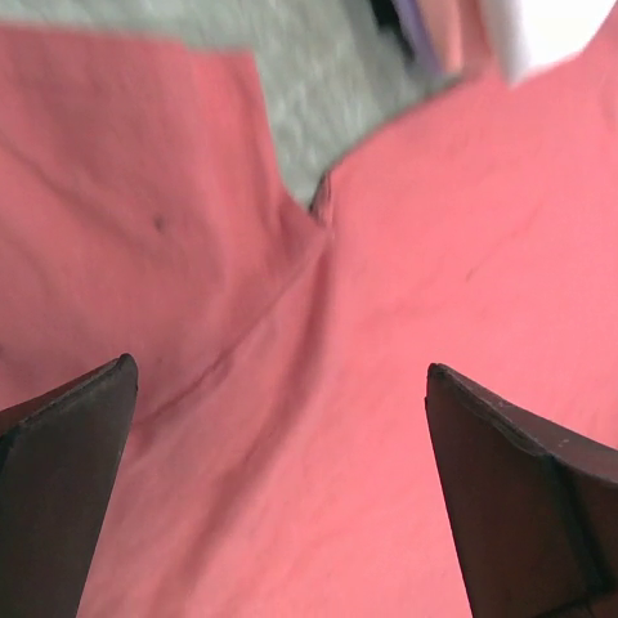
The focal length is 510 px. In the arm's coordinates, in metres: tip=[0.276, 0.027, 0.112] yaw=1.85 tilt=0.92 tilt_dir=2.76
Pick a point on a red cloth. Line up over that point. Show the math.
Red cloth: pixel (90, 206)
Spot straight below the gripper: (146, 315)
Gap right in the image ≈ -0.021 m
Gap up in the image ≈ 0.048 m
Image right, in the arm's axes = (cos(yaw), sin(yaw)) = (cos(1.85), sin(1.85)) = (-0.276, 0.961)
Image up, in the arm's axes = (-sin(yaw), cos(yaw)) = (-0.961, -0.276)
Move = gap right × image right + gap up × image up = -0.021 × (-0.276, 0.961) + 0.048 × (-0.961, -0.276) = (-0.040, -0.033) m
Target = tip + move = (0.276, 0.027) + (-0.040, -0.033) = (0.236, -0.006) m
Length of the move = √((-0.040)² + (-0.033)²) = 0.052 m
Lined up before moving (within 0.02 m)? 0.052 ≥ 0.02, so no
